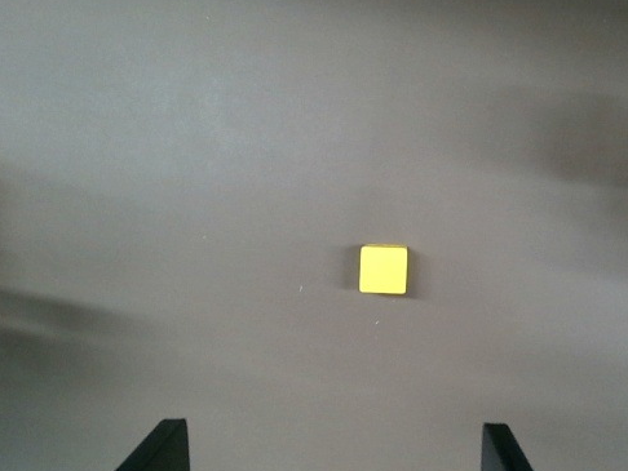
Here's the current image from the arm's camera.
Operator question: how far should I jog the arm left/right and up/down to center on the yellow block at x=383, y=261?
(A) right by 2.5 centimeters, up by 0.9 centimeters (B) left by 2.5 centimeters, up by 0.9 centimeters
A
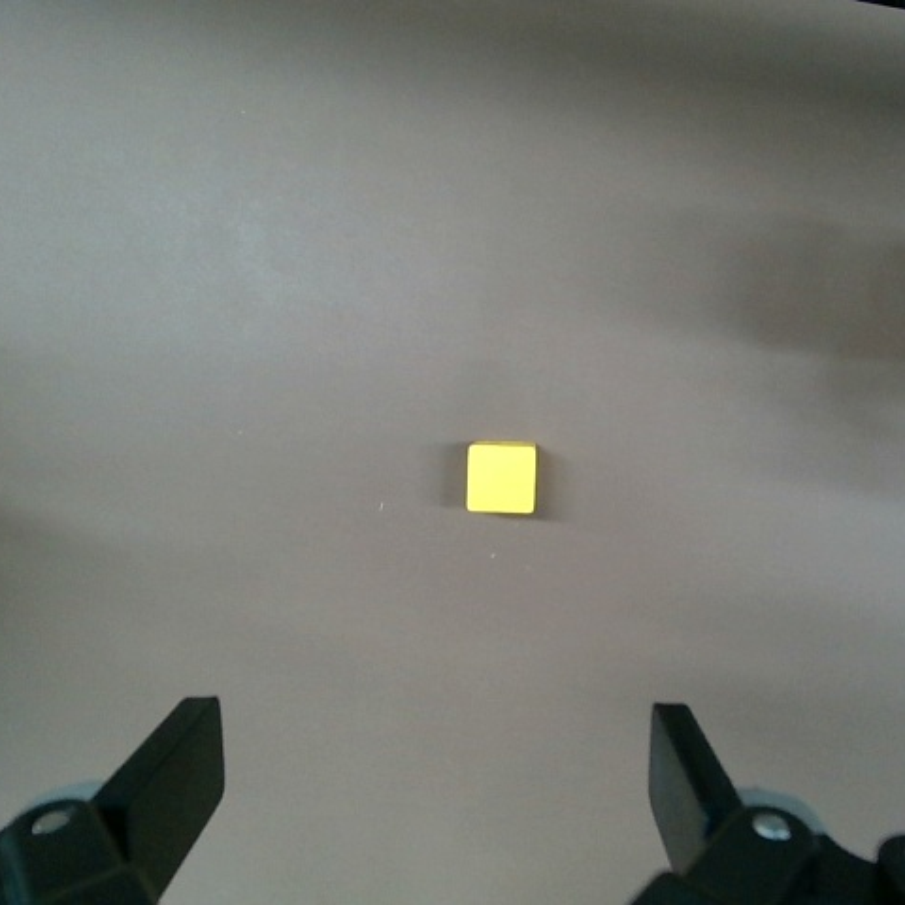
Operator question: how far should I jog the arm left/right and up/down to center on the yellow block at x=500, y=470?
(A) left by 2.1 centimeters, up by 0.6 centimeters (B) right by 2.1 centimeters, up by 0.6 centimeters
B
